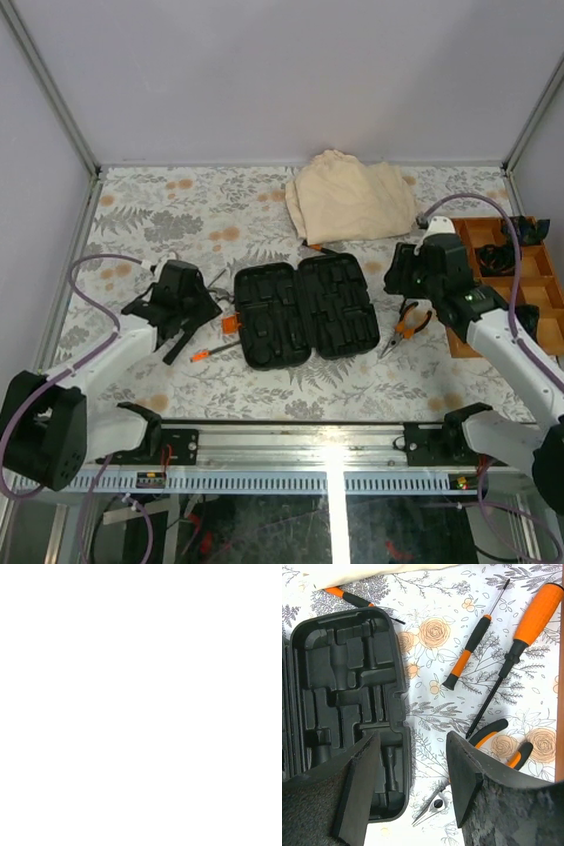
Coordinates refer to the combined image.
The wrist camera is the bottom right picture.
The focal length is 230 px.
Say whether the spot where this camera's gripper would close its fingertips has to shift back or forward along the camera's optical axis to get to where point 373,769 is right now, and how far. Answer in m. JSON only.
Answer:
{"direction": "back", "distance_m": 0.022}

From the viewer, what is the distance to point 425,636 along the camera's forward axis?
0.950ft

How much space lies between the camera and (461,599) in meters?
0.283

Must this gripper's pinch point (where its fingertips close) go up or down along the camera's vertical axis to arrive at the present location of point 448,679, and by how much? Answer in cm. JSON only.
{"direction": "up", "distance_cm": 5.0}

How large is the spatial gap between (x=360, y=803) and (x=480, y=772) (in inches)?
2.07

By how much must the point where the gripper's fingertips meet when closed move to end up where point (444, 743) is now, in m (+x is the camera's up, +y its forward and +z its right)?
(-0.027, 0.131, 0.033)

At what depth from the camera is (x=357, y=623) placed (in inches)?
11.61

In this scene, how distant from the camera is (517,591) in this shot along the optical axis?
0.887ft

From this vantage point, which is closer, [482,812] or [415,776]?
[482,812]

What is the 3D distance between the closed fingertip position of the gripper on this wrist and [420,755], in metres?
0.143

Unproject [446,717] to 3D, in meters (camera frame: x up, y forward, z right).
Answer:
(-0.015, 0.281, 0.029)

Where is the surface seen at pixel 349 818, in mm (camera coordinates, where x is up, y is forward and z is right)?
(-40, 79, -26)

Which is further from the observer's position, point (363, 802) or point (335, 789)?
point (363, 802)

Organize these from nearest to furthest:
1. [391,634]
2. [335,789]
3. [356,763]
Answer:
[335,789] → [356,763] → [391,634]

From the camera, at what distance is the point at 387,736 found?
0.929 feet

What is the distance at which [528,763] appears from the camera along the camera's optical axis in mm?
261

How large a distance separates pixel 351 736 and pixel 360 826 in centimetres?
19.1

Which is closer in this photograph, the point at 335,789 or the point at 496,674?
the point at 335,789

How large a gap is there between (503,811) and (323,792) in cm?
4.6

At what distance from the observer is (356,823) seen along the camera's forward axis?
0.090 meters

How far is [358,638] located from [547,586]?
215 millimetres

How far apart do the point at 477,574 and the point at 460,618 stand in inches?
2.22

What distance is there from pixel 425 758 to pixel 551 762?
141mm

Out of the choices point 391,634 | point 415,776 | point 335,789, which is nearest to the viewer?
point 335,789

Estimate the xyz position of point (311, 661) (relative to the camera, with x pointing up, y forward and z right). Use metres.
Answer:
(0.058, 0.303, -0.150)

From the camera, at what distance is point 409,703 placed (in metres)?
0.291

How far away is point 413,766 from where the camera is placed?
287 mm
